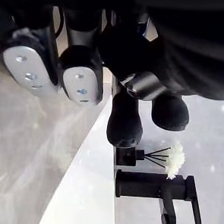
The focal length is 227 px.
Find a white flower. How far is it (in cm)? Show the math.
Pixel: (171, 157)
Opposite edges: (171, 179), (179, 141)
Apparent span = √((179 − 171)² + (179 − 141)²) = 39 px
Physical span ≈ 8.4 cm
Distance = focal length × physical span / apparent span = 227 × 8.4 / 39 = 48.9 cm
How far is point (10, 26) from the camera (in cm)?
9.2
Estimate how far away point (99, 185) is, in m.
0.418
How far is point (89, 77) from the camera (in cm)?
9.3
